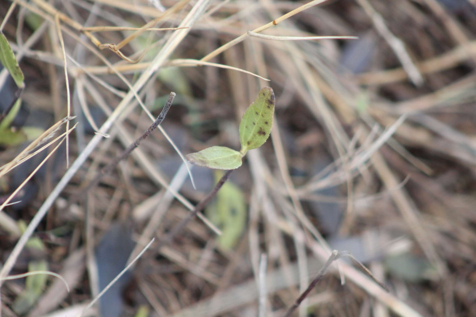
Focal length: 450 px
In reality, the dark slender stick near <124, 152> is 0.3cm wide.
